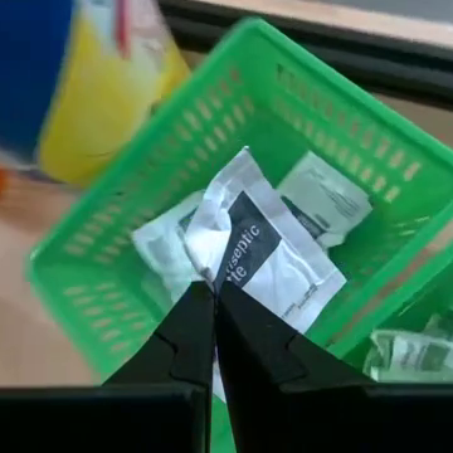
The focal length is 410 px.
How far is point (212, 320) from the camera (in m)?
0.080
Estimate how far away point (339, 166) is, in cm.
20.0
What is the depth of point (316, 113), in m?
0.183
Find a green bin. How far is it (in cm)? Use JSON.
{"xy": [264, 100], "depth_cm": 20.7}
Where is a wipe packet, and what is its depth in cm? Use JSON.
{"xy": [326, 200], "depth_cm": 19.7}
